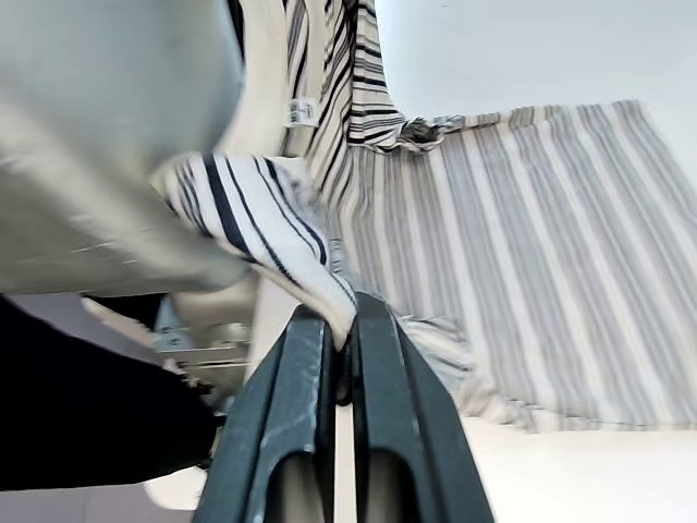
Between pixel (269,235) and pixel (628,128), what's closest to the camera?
pixel (269,235)
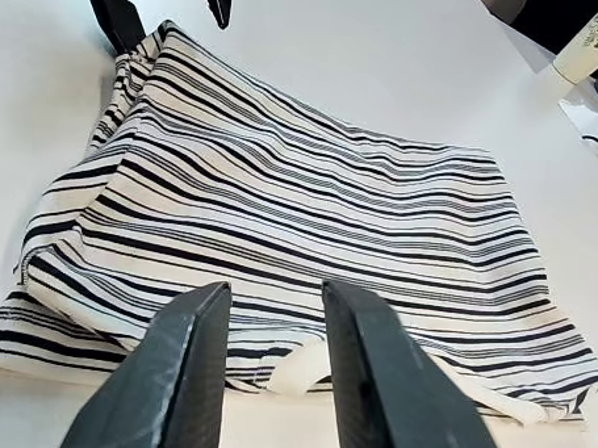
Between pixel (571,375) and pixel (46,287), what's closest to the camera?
pixel (46,287)
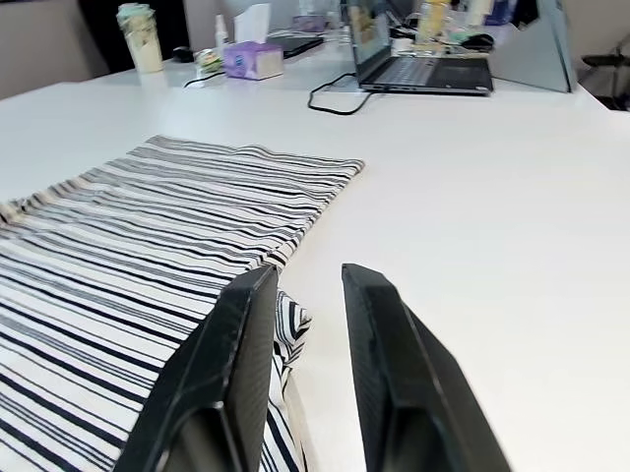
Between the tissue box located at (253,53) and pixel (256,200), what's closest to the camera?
pixel (256,200)
